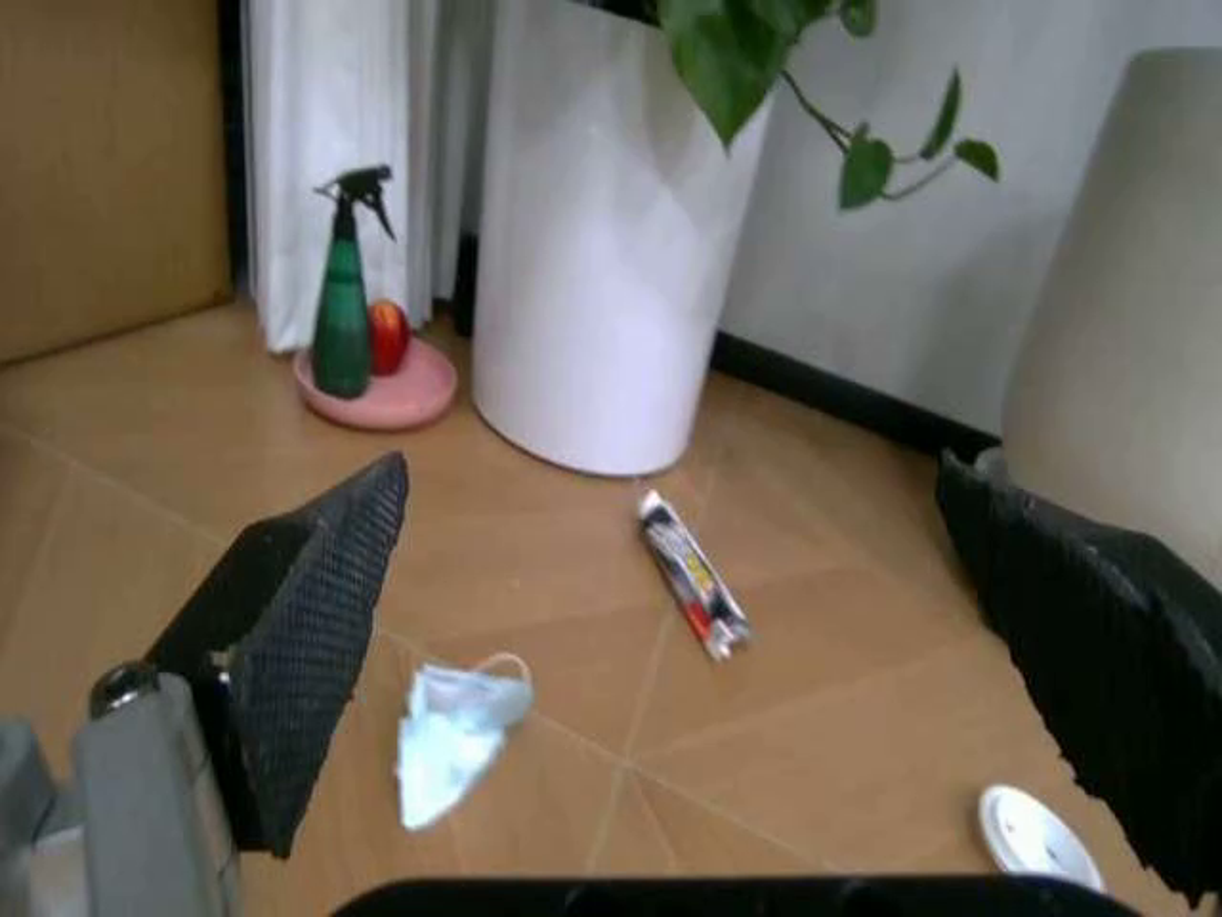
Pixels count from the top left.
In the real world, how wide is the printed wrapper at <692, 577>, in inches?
2.0 in.
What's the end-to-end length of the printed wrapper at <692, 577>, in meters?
0.194 m.
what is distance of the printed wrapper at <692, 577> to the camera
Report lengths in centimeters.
67.1 cm.
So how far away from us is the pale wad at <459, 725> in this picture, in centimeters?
47.5 cm.
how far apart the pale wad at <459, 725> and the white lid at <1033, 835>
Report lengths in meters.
0.495 m.
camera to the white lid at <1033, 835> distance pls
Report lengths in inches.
20.9 in.
